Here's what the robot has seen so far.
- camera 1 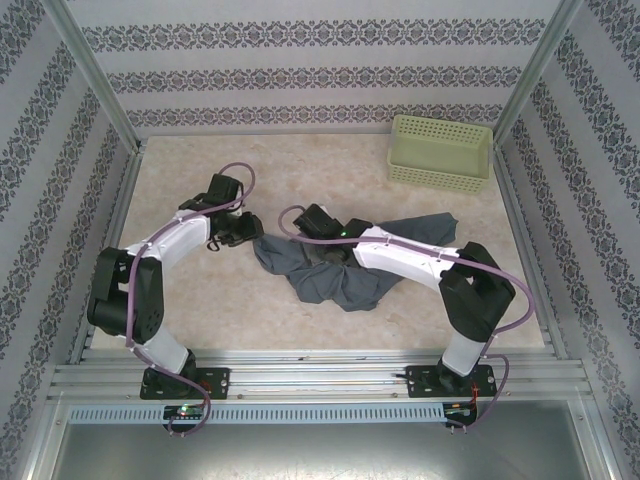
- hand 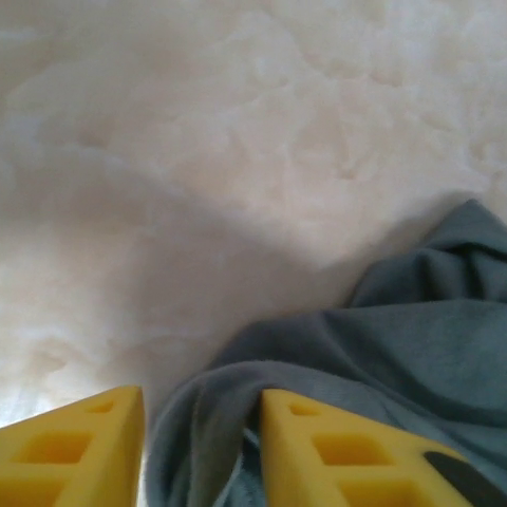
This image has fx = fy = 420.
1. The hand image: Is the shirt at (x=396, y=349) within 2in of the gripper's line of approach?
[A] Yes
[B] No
[B]
